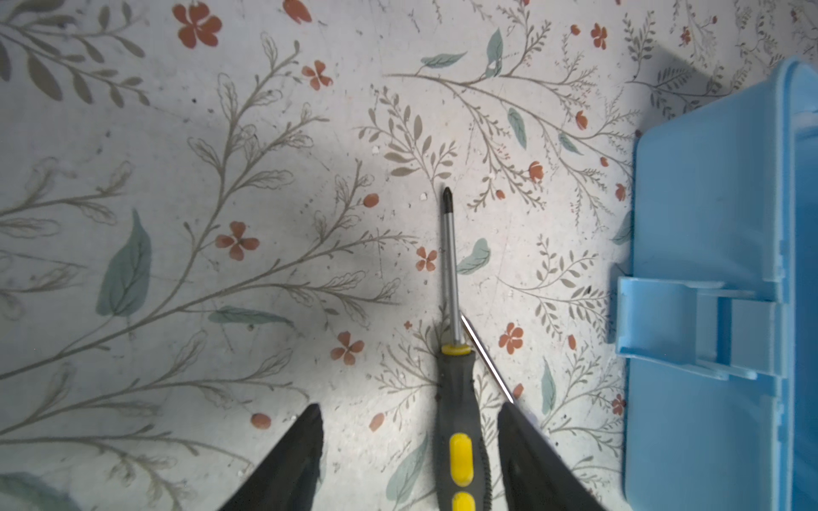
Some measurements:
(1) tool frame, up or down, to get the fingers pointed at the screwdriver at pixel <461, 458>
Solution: The gripper should go down.
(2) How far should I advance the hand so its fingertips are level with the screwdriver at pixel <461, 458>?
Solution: 1.5 cm from the fingertips.
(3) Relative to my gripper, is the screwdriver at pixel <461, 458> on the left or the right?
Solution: Right!
